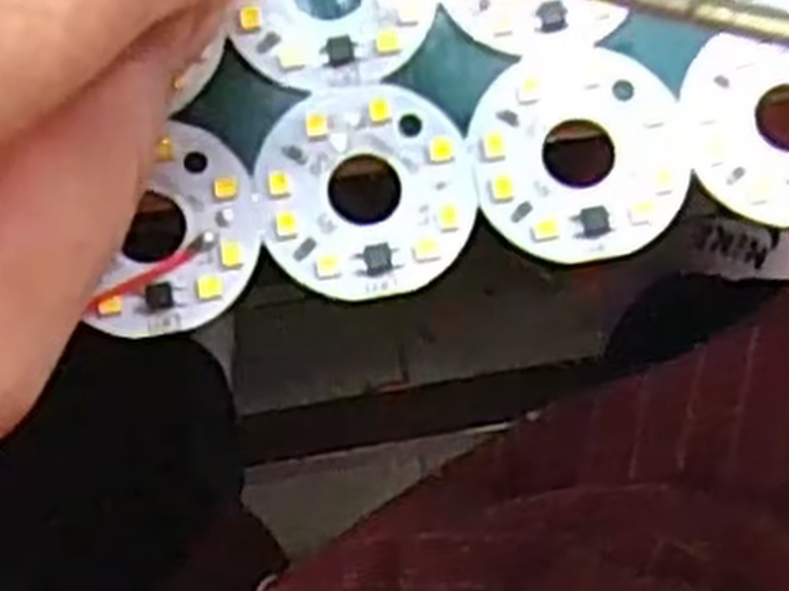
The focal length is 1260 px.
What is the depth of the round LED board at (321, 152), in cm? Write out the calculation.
Opposite edges: (257, 192), (476, 192)
Real span ~ 3.1 cm
Apparent span = 476 - 257 = 219 px
Distance from the camera = focal length * real span / apparent span = 1260 * 3.1 / 219 = 17.8 cm
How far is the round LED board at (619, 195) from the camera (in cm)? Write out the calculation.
Opposite edges: (472, 156), (689, 156)
Real span ~ 3.1 cm
Apparent span = 689 - 472 = 217 px
Distance from the camera = focal length * real span / apparent span = 1260 * 3.1 / 217 = 18.0 cm
